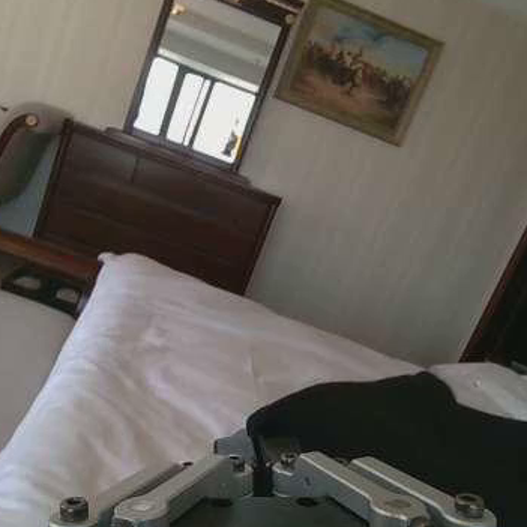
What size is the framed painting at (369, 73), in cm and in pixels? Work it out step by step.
True size ≈ 78.5 cm
Edges: (295, 43), (421, 95)
Size in pixels = √((421 - 295)² + (95 - 43)²) = 136 px
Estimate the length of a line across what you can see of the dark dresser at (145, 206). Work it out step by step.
True size ≈ 113.0 cm
Edges: (51, 175), (262, 245)
Size in pixels = √((262 - 51)² + (245 - 175)²) = 222 px
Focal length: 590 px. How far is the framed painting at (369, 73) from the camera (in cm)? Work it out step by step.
Distance from the camera = focal length × true size / size in pixels = 590 × 78.5 / 136 = 340.6 cm
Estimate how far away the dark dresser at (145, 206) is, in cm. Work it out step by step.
Distance from the camera = focal length × true size / size in pixels = 590 × 113.0 / 222 = 300.3 cm
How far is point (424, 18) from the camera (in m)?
3.274
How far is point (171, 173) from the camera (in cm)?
298.7
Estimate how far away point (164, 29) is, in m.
3.196
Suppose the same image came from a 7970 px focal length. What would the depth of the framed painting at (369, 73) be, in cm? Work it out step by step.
Distance from the camera = focal length × true size / size in pixels = 7970 × 78.5 / 136 = 4600.3 cm
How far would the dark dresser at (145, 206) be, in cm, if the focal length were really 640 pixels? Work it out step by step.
Distance from the camera = focal length × true size / size in pixels = 640 × 113.0 / 222 = 325.8 cm
